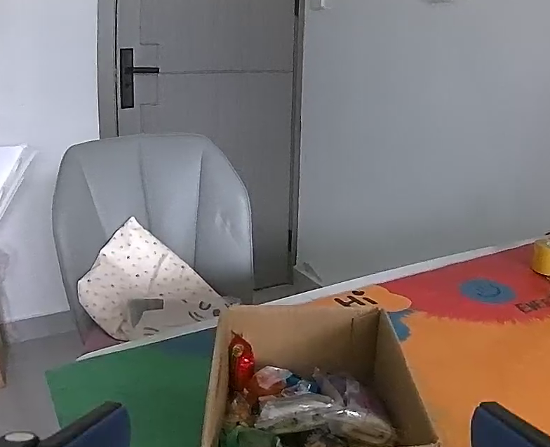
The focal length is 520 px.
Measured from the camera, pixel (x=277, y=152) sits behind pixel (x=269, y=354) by 180.7 cm.
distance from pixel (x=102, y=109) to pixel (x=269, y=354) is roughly 162.9 cm
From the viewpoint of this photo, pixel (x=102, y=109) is 187.9 cm away.
